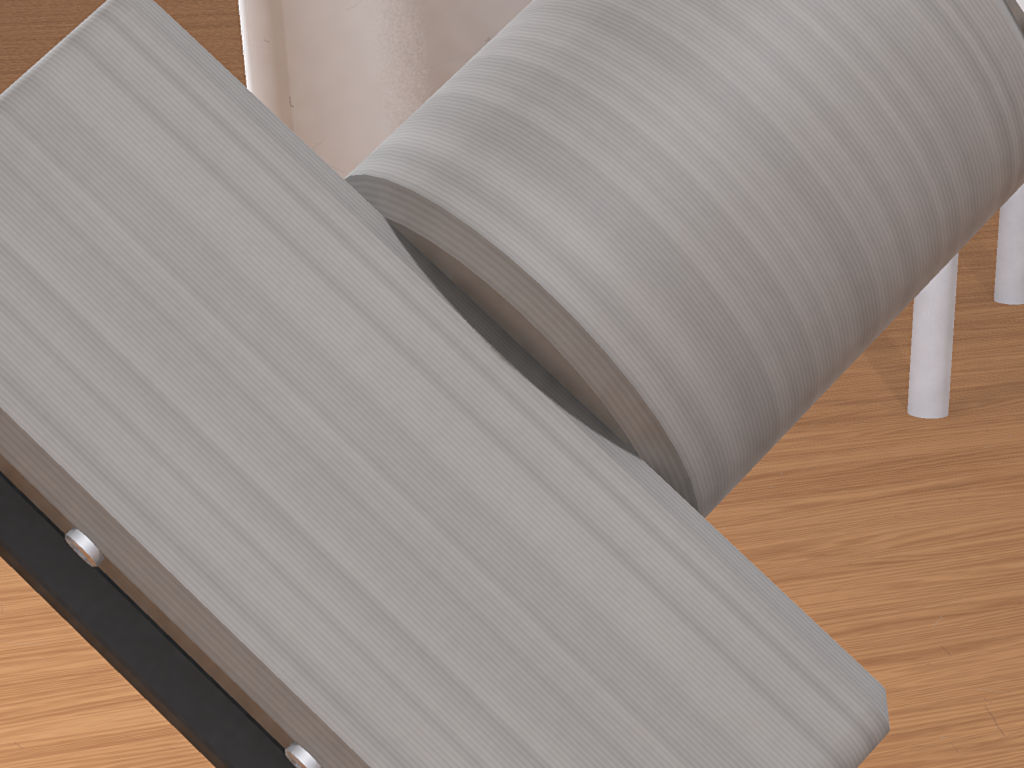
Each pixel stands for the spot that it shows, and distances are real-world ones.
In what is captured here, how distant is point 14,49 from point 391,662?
336.7cm

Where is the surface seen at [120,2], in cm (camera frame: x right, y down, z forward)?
(-4.5, -4.4, 29.6)

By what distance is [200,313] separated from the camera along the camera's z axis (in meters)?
0.287

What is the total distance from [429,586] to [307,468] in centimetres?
1.9

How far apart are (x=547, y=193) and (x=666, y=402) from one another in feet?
0.088

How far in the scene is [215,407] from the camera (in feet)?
0.932

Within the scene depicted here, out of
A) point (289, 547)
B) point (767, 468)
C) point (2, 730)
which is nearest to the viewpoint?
point (289, 547)

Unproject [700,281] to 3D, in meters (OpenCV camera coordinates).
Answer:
(0.021, -0.011, 0.287)

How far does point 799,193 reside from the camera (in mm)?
292

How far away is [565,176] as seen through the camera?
0.942ft

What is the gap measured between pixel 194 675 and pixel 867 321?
0.089m

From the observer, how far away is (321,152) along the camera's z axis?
1.537 feet

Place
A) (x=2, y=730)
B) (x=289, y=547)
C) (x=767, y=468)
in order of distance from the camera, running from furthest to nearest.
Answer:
(x=767, y=468), (x=2, y=730), (x=289, y=547)

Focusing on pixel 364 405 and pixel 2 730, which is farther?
pixel 2 730

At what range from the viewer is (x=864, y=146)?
29.5 cm

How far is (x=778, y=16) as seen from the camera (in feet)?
0.966

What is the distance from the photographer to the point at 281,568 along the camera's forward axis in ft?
0.919

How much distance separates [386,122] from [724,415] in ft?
0.599

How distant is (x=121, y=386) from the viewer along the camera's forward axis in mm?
284

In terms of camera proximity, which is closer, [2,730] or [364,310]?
[364,310]

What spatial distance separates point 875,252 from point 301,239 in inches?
2.63

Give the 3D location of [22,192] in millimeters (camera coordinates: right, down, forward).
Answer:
(-55, -21, 288)

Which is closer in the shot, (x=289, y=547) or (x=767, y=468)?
(x=289, y=547)
